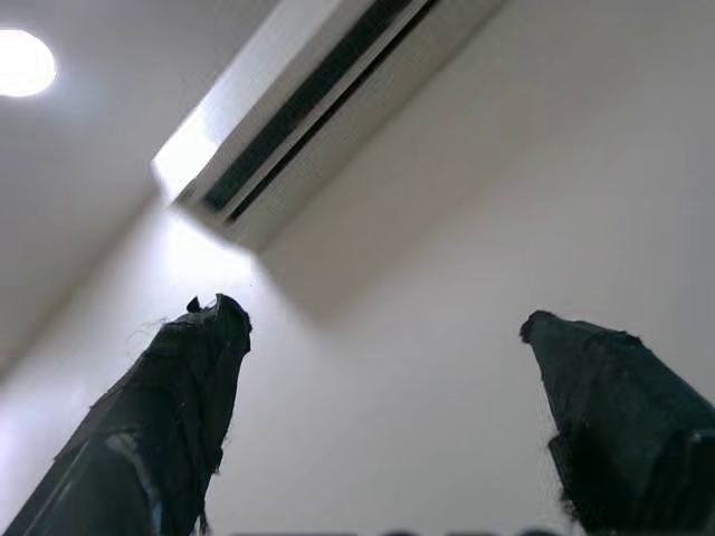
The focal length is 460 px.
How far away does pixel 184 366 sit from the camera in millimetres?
72

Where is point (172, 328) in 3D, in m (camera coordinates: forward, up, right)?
(0.082, -0.011, -0.034)

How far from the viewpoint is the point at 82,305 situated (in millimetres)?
844

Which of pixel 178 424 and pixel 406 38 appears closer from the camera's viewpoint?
pixel 178 424

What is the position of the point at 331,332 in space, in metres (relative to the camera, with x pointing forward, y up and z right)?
(0.511, -0.074, -0.033)

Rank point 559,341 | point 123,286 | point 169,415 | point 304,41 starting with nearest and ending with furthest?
point 169,415
point 559,341
point 304,41
point 123,286

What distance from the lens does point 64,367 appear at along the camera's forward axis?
0.809m

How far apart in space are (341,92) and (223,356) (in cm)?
45.8

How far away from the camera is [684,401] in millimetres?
64

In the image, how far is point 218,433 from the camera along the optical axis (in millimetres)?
83

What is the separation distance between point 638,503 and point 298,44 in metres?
0.480

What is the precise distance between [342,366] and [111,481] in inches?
17.18

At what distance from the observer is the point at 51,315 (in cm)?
88.6

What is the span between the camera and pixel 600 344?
0.259 feet

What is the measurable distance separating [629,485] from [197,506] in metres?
0.068

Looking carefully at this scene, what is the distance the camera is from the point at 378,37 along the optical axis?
1.546 feet
